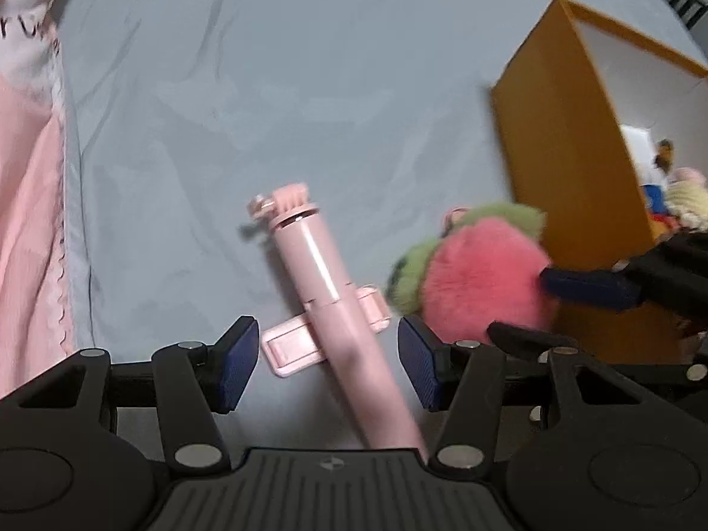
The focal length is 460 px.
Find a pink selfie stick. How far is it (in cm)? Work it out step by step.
Position in the image: (329, 299)
Edge pixels: (317, 340), (365, 317)
Span in pixels = √((365 − 317)² + (340 − 317)²) = 53 px
Physical span ≈ 2.7 cm
Depth = focal length × physical span ÷ span in pixels = 460 × 2.7 ÷ 53 = 23.4 cm
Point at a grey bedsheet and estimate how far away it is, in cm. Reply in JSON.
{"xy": [269, 30], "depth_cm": 33.3}
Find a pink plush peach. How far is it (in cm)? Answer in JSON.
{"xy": [485, 281], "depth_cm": 22.9}
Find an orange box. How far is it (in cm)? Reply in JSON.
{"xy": [562, 155], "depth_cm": 26.5}
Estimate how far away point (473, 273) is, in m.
0.230
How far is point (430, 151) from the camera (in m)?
0.319
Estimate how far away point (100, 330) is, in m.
0.222
